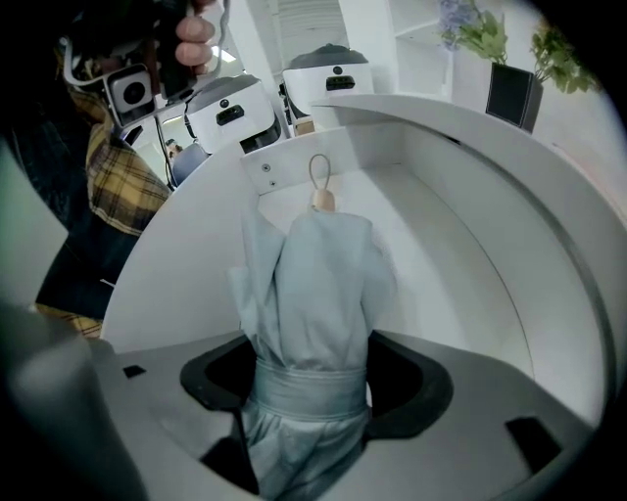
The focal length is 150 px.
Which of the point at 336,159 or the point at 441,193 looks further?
the point at 336,159

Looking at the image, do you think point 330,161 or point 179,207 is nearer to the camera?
point 179,207

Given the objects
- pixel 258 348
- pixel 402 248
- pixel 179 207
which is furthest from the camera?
pixel 402 248

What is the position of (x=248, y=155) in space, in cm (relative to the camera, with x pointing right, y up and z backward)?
(-11.0, 16.7, -20.8)

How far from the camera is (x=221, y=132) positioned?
2.080ft

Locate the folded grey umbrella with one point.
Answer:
[315,279]

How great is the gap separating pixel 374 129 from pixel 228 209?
0.860 ft

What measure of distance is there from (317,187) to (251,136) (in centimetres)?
84.3

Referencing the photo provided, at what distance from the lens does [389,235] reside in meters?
0.16

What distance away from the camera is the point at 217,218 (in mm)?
155

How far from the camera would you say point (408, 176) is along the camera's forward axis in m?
0.21

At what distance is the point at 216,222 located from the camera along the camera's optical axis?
151 millimetres

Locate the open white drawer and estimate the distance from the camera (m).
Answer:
(446, 246), 0.140 m

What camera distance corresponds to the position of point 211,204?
0.14m

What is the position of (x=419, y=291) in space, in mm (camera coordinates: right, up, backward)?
(103, -35, -125)

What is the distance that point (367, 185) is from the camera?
21.7 centimetres

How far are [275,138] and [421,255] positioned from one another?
3.418 feet

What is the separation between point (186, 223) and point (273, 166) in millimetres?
177

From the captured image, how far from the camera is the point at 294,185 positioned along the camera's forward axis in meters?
0.26
